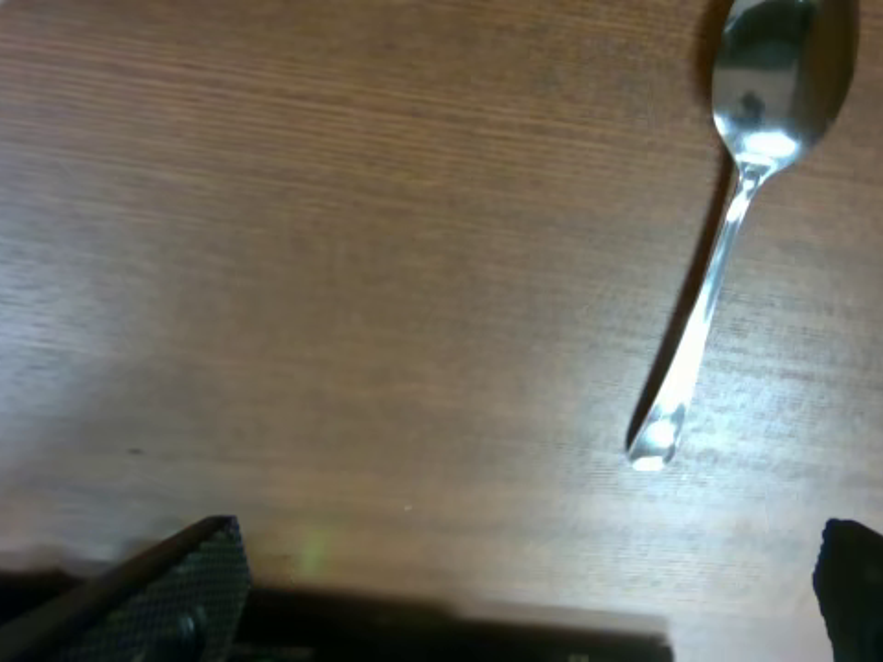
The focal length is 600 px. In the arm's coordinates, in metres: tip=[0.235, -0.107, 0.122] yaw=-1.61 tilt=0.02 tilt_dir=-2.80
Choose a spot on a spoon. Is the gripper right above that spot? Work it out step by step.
Spoon: pixel (784, 61)
Spot straight below the gripper: (524, 265)
Error right in the image: about 0.078 m
Error up in the image: about 0.068 m
Image right, in the arm's axes = (cos(yaw), sin(yaw)) = (cos(-1.61), sin(-1.61)) = (-0.039, -0.999)
Image up, in the arm's axes = (-sin(yaw), cos(yaw)) = (0.999, -0.039)
Move = error right * image right + error up * image up = 0.078 * (-0.039, -0.999) + 0.068 * (0.999, -0.039) = (0.065, -0.081) m
Target = tip + move = (0.235, -0.107) + (0.065, -0.081) = (0.300, -0.188) m
Distance to move = sqrt(0.065^2 + (-0.081)^2) = 0.104 m
Lined up (within 0.02 m)? 0.104 >= 0.02, so no
